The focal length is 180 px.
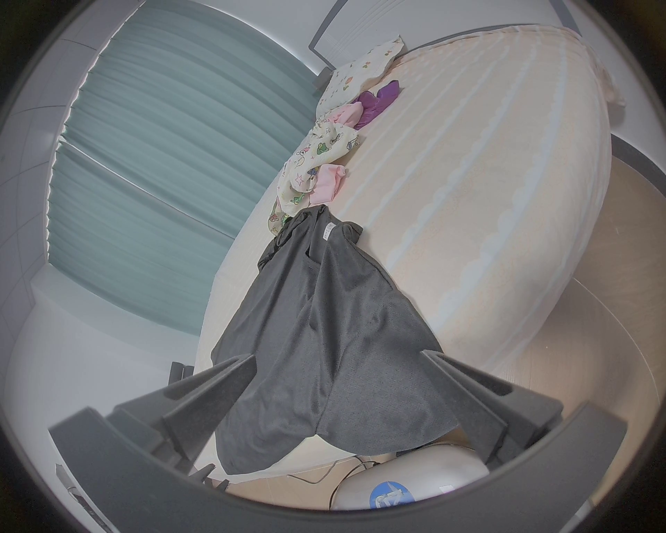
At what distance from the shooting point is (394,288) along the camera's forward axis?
16.9 cm

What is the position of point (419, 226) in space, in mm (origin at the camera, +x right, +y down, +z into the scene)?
(92, -43, 178)

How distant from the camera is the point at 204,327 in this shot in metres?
0.93

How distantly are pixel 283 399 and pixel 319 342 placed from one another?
0.345ft

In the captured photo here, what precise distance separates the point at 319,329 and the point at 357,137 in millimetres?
415

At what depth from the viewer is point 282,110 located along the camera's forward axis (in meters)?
1.21

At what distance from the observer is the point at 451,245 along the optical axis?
14.4 cm

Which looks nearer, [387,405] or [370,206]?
[387,405]

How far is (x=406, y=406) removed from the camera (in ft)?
0.38

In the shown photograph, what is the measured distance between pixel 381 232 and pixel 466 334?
14.8cm

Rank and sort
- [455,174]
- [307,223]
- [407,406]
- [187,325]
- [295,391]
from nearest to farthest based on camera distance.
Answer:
1. [407,406]
2. [455,174]
3. [295,391]
4. [307,223]
5. [187,325]

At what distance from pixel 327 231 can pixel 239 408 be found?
0.37m

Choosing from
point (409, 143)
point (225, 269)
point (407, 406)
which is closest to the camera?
point (407, 406)

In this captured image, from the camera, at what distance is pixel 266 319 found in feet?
1.07

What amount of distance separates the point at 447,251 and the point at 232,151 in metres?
1.76

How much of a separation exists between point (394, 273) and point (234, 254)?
3.437 ft

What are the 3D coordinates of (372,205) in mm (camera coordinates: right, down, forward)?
(58, -91, 254)

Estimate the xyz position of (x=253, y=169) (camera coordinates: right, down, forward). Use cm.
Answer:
(-70.5, -86.9, 140.7)

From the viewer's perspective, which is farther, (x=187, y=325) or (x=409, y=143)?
(x=187, y=325)

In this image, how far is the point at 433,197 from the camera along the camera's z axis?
0.18m

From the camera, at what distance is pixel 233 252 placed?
107.5 centimetres

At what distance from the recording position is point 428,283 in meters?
0.15

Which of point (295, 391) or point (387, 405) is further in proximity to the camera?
point (295, 391)
